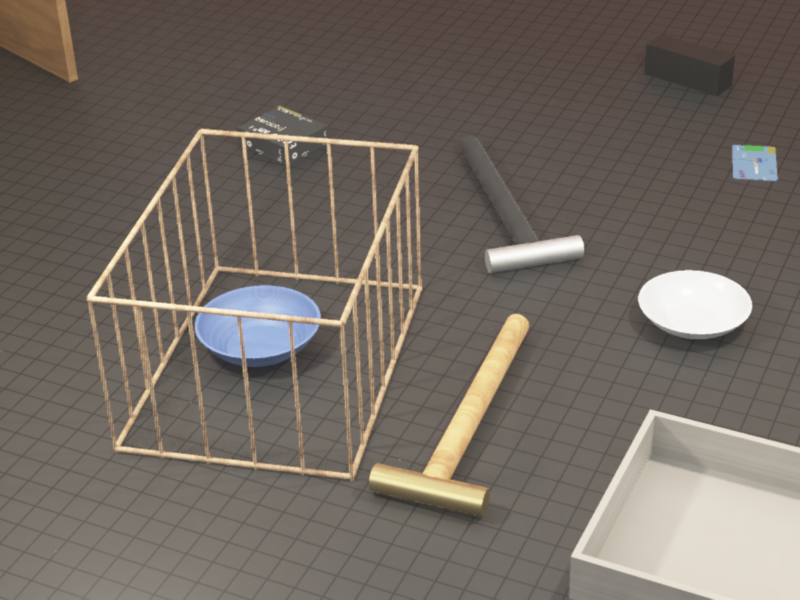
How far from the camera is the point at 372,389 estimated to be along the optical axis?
151.6cm

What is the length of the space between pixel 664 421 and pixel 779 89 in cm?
81.3

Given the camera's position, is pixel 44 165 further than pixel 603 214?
Yes

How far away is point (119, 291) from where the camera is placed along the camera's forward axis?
1743 millimetres

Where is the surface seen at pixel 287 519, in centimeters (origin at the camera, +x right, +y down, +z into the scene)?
(-10.4, 20.3, 142.2)

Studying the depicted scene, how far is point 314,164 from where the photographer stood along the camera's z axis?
1971 millimetres

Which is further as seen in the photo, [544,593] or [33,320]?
[33,320]

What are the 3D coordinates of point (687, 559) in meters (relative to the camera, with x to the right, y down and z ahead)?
(0.254, 0.229, 1.358)

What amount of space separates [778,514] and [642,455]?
0.439ft

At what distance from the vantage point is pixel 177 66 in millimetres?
2221

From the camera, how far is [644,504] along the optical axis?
141.9cm

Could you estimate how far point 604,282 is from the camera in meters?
1.73

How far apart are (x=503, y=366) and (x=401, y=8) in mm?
952

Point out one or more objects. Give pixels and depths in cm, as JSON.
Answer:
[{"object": "card", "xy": [754, 162], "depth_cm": 193.9}, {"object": "bowl", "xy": [257, 333], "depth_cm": 166.0}]

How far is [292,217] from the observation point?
170.5 cm

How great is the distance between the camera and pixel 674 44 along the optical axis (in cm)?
212.5

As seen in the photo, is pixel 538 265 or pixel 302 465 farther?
pixel 538 265

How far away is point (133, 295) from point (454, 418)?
1.109 feet
